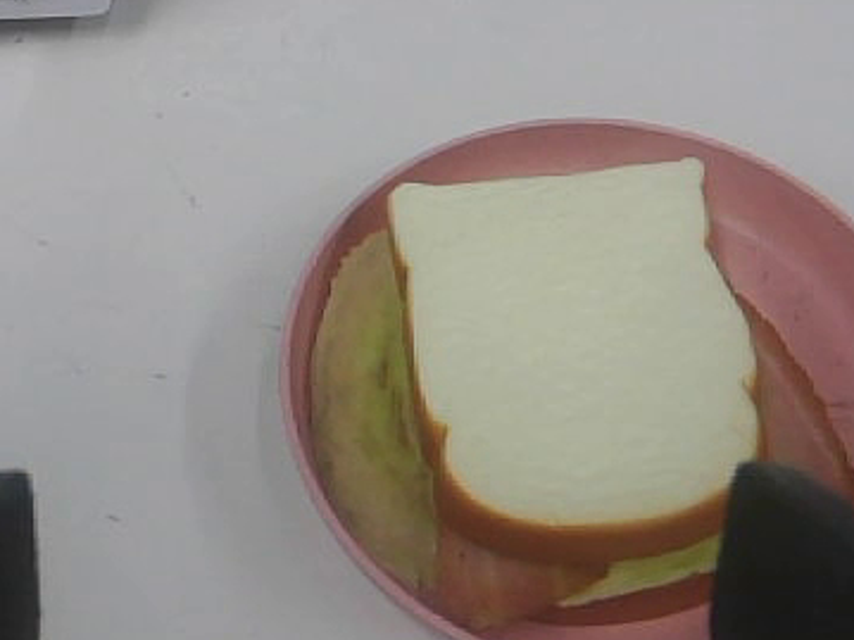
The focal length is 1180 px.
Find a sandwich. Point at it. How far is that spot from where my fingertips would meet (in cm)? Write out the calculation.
Where the fingertips would meet: pixel (378, 552), depth ≈ 12.0 cm
Sandwich: pixel (548, 384), depth ≈ 35.0 cm
Forward = object depth - fingertip depth = 35.0 - 12.0 = 23.0 cm
Right of the fingertips ≈ 5.1 cm
Down from the fingertips ≈ 1.0 cm
Straight-line distance = √(forward² + right² + down²) = √(23.0² + 5.1² + 1.0²) = 23.6 cm
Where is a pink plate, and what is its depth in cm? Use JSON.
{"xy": [790, 253], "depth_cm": 42.5}
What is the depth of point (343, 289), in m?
0.415
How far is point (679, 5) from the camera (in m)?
0.540
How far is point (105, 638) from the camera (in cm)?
36.4
